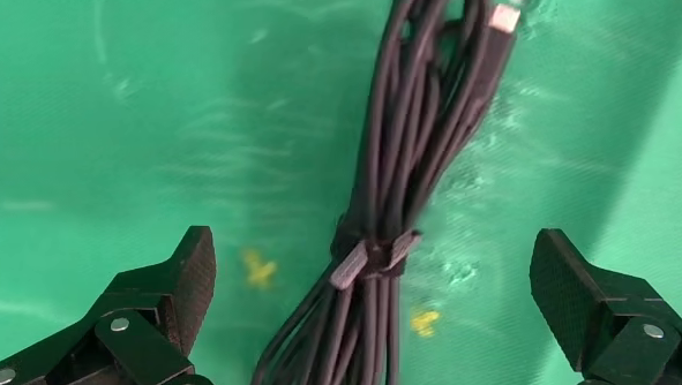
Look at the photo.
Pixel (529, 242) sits 18.2 centimetres from the camera.
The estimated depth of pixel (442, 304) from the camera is 19.1 centimetres.
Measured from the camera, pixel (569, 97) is 16.5 centimetres away.
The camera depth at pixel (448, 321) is 19.4 centimetres.
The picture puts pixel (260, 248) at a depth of 18.7 centimetres.
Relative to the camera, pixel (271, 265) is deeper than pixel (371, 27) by 3.1 centimetres.
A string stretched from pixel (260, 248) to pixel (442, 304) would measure 7.4 centimetres.
